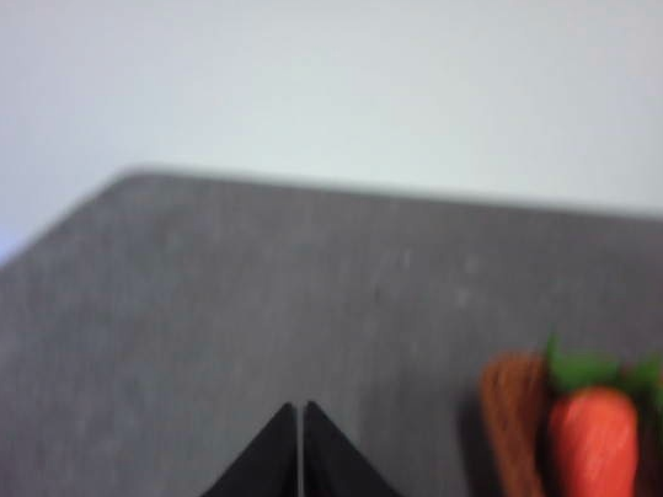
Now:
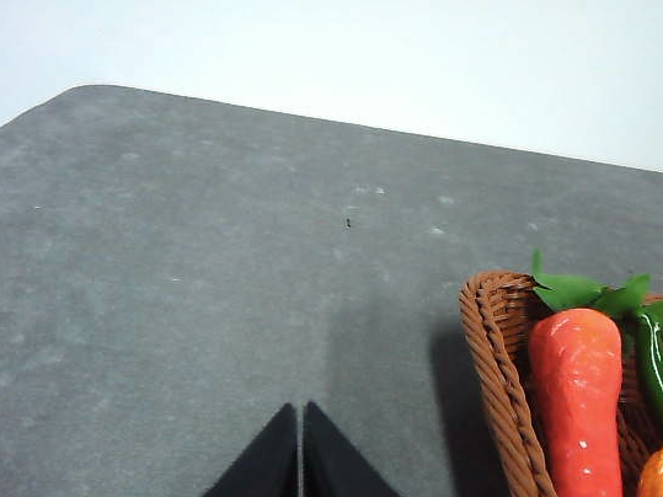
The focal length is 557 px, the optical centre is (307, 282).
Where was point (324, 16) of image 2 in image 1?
[345, 98]
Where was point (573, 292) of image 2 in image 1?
[588, 368]
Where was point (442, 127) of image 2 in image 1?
[465, 189]
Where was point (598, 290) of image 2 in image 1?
[613, 366]
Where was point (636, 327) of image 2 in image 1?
[652, 401]
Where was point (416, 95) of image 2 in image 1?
[437, 162]
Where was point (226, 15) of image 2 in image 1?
[256, 104]
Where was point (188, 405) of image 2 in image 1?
hidden
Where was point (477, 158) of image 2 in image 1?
[502, 217]
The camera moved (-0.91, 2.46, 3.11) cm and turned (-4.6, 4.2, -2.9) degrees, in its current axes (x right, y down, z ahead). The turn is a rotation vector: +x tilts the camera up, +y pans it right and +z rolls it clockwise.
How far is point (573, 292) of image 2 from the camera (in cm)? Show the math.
In image 1: (588, 368)
Lens distortion: small
With the camera's turn undone = (588, 368) rotated by (4.6, -4.2, 2.9) degrees = (533, 333)
Shift in y = 333 - 292 = 41 px
Pixels from centre = 333 - 282 = 51 px
Depth = (focal length * move down - pixels from centre * move ahead) / shift = (557 * 2.46 - 51 * 3.11) / 41 = (1370.22 - 158.61) / 41 = 1211.61 / 41 = 29.6 cm
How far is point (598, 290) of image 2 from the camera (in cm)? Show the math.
In image 1: (613, 366)
Lens distortion: small
With the camera's turn undone = (613, 366) rotated by (4.6, -4.2, 2.9) degrees = (556, 332)
Shift in x = 556 - 598 = -42 px
Pixels from centre = 556 - 307 = 249 px
Depth = (focal length * move right - pixels from centre * move ahead) / shift = (557 * (-0.91) - 249 * 3.11) / (-42) = (-506.87 - 774.39) / (-42) = -1281.26 / (-42) = 30.5 cm
